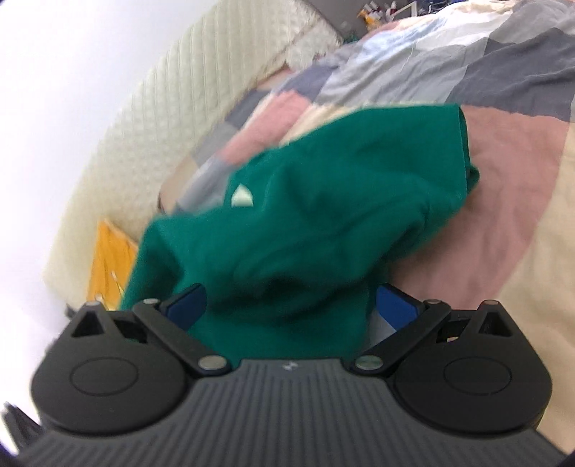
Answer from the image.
1. what depth is the spot at (499, 118) at
No need to be exact. Tell me briefly.
Maybe 20cm.
2. How far away from the viewer does the spot at (438, 316) sit? No need to be exact. Answer in a sentence.
That's 7cm.
3. How far is the spot at (347, 89) to the spot at (298, 114)? No need to be exact. Tell me briefly.
~14cm
4. Is it the case that the spot at (390, 47) lies farther from the camera than the spot at (294, 54)? Reply YES or NO.
NO
5. Work out how far the spot at (298, 114) is from the camera's viewpoint. No need to be exact. Tell me briefly.
62cm.
